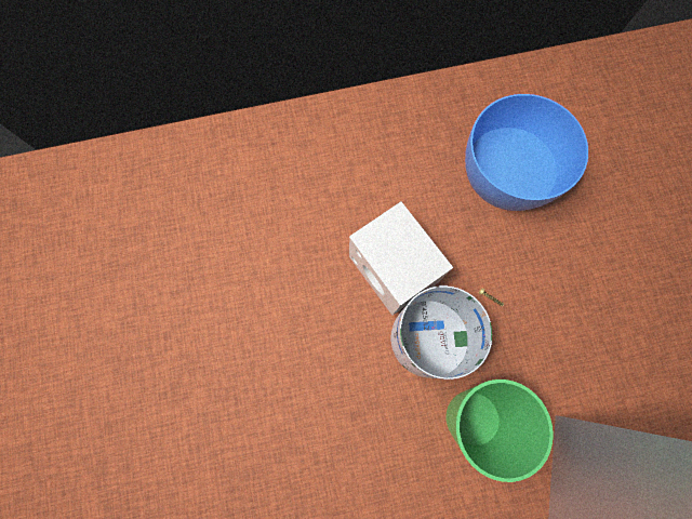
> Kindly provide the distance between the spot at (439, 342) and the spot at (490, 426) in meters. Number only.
0.106
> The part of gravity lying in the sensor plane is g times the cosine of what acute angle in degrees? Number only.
76
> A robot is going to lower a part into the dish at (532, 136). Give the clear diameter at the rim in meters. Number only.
0.131
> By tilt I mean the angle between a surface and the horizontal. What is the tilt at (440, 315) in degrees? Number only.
0
